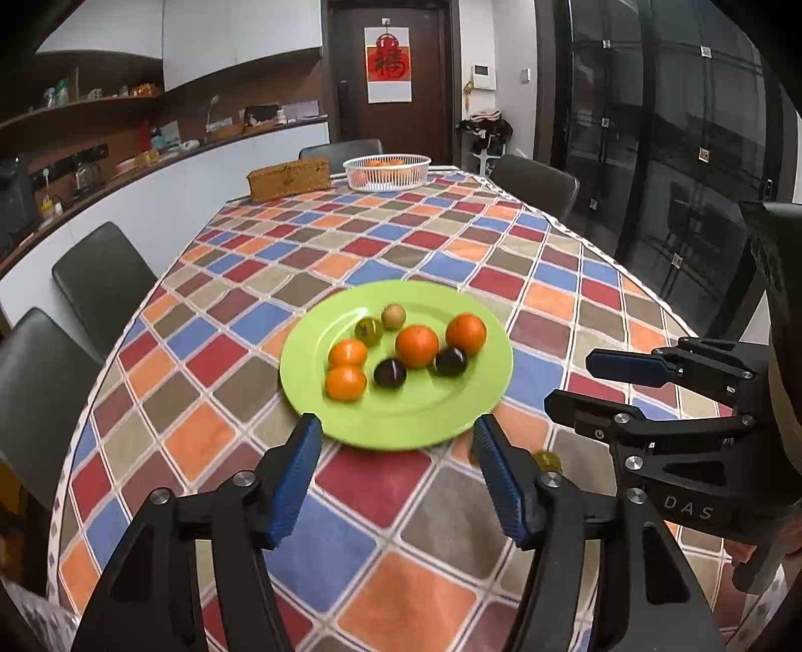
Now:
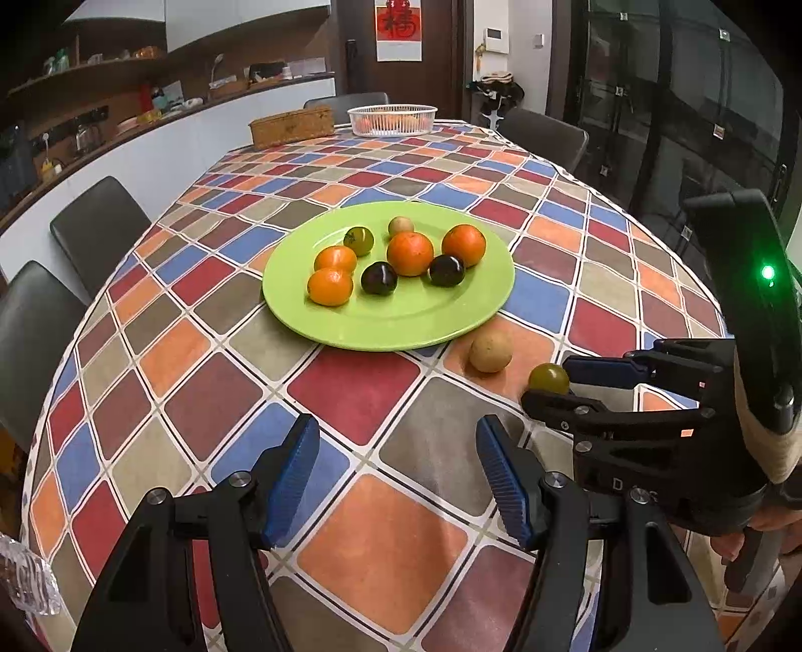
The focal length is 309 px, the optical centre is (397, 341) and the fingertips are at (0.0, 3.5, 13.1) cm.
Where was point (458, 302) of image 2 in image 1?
[463, 394]
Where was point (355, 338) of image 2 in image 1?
[371, 435]
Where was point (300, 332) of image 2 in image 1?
[320, 428]
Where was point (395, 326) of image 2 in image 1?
[406, 421]
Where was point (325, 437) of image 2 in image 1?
[352, 522]
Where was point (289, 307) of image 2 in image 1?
[307, 399]
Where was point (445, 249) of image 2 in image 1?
[448, 340]
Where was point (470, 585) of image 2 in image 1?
[479, 633]
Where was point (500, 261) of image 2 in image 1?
[499, 346]
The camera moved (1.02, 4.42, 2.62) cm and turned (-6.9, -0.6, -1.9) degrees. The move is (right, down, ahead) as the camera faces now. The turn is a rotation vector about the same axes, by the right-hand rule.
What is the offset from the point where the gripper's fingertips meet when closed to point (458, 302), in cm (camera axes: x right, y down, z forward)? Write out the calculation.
Same point in image 1: (463, 394)
Lens distortion: small
With the camera's turn undone = (463, 394) rotated by (6.9, 0.6, 1.9) degrees = (464, 359)
Disparity in y = 359 - 302 = 57 px
Pixels from centre = 359 - 341 = 18 px
Depth = (focal length * move down - pixels from centre * move ahead) / disparity = (309 * 4.42 - 18 * 2.62) / 57 = (1365.78 - 47.16) / 57 = 1318.62 / 57 = 23.1 cm
Right of the camera = (x - centre x) * depth / focal length = (458 - 397) * 23.1 / 309 = 4.6 cm
Down from the camera = (y - centre y) * depth / focal length = (302 - 341) * 23.1 / 309 = -2.9 cm
Offset = (right, down, depth) - fingertips = (4.6, -2.9, 23.1) - (0.0, 3.5, 13.1) = (4.6, -6.4, 10.0) cm
Between the fingers? no
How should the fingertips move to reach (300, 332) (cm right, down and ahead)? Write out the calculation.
Same point in image 1: (320, 428)
Lens distortion: too large to triangulate
Depth by eye ≈ 19.9 cm
Right of the camera ≈ -6.5 cm
Down from the camera ≈ -0.6 cm
Offset = (right, down, depth) - fingertips = (-6.5, -0.6, 19.9) - (0.0, 3.5, 13.1) = (-6.5, -4.1, 6.8) cm
Between the fingers? no
